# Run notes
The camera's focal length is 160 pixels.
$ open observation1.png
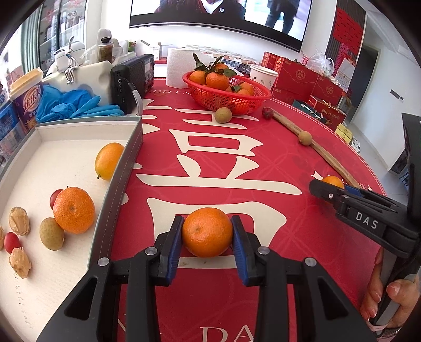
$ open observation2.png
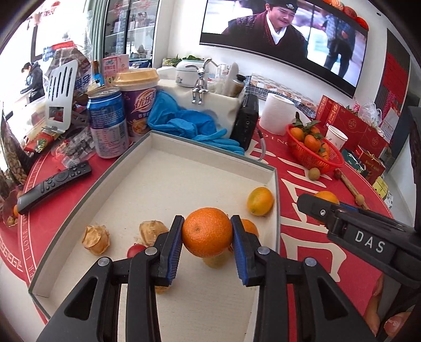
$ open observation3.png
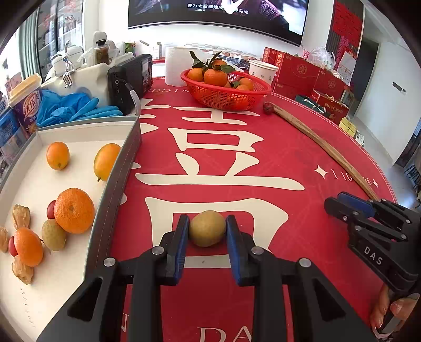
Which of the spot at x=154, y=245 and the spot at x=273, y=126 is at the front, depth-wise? the spot at x=154, y=245
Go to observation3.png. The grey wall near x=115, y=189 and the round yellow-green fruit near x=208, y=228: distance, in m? 0.082 m
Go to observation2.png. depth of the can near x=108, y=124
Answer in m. 0.197 m
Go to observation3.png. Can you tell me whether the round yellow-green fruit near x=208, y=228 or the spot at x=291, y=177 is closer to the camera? the round yellow-green fruit near x=208, y=228
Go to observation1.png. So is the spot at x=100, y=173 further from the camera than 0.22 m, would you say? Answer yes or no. no
